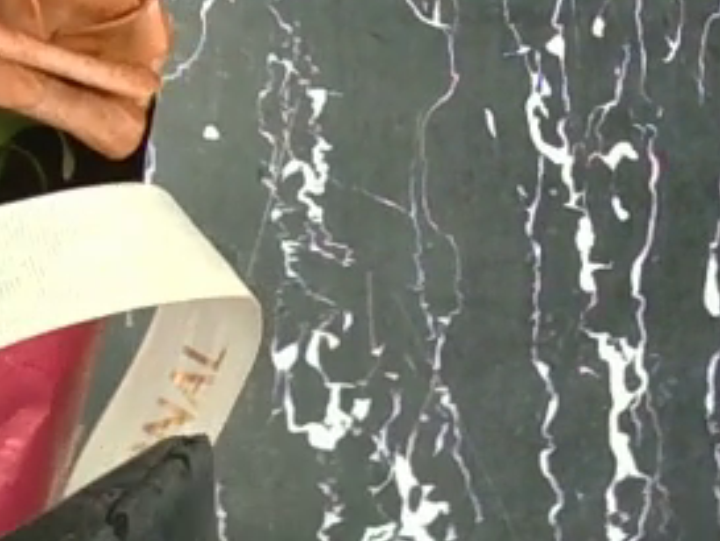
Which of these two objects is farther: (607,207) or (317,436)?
(607,207)

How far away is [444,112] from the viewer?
386 mm

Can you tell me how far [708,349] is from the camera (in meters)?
0.465

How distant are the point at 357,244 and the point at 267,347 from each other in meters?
0.045

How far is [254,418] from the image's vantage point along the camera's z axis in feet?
1.193

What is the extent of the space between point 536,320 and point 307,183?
0.352ft

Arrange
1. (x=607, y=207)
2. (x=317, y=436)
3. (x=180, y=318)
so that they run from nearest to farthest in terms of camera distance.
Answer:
(x=180, y=318)
(x=317, y=436)
(x=607, y=207)

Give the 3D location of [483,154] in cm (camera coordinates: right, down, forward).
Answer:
(4.4, -4.0, 39.5)

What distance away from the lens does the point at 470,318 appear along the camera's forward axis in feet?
1.316

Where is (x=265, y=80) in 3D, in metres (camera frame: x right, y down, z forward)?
(-0.027, -0.057, 0.352)

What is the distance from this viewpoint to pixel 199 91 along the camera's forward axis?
1.122 feet

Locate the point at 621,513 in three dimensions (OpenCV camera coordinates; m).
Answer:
(0.107, 0.099, 0.451)

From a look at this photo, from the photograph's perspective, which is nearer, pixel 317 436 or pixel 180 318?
pixel 180 318

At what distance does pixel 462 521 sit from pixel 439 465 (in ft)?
0.083

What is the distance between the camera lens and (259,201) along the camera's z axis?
0.356 meters

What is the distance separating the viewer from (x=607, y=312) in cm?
43.3

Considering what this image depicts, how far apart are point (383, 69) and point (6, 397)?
0.196 m

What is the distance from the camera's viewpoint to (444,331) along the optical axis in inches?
15.60

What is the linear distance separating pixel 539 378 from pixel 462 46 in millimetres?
125

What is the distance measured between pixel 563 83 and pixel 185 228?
0.709ft

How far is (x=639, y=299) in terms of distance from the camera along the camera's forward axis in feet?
1.447

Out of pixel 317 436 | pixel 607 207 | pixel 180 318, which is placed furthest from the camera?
pixel 607 207
